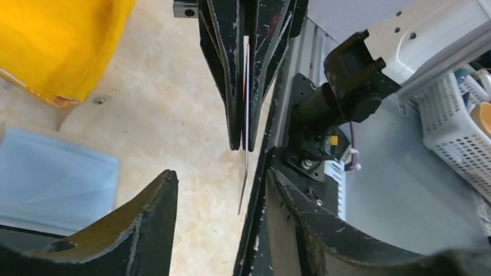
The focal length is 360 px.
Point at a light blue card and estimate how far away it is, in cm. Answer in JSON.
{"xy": [47, 178], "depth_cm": 28.1}
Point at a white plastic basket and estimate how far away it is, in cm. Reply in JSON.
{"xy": [475, 150], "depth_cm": 68.0}
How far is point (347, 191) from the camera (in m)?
0.51
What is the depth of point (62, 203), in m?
0.28
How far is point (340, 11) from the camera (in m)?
0.73
